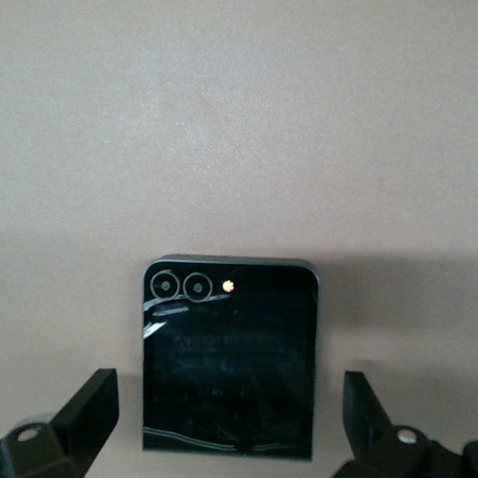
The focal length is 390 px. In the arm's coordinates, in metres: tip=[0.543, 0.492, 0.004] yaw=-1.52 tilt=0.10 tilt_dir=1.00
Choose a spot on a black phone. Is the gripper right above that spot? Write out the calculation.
Black phone: at (229, 357)
Going straight down, the gripper lands at: (234, 380)
Error right in the picture: about 0.000 m
Error up in the picture: about 0.013 m
Picture right, in the arm's axes = (cos(yaw), sin(yaw)) = (cos(-1.52), sin(-1.52)) = (0.051, -0.999)
Picture up, in the arm's axes = (-sin(yaw), cos(yaw)) = (0.999, 0.051)
Move = error right * picture right + error up * picture up = 0.000 * (0.051, -0.999) + 0.013 * (0.999, 0.051) = (0.013, 0.001) m
Target = tip + move = (0.543, 0.492) + (0.013, 0.001) = (0.556, 0.493) m
Length of the move = sqrt(0.013^2 + 0.001^2) = 0.013 m
Lined up (within 0.02 m)? 0.013 < 0.02, so yes
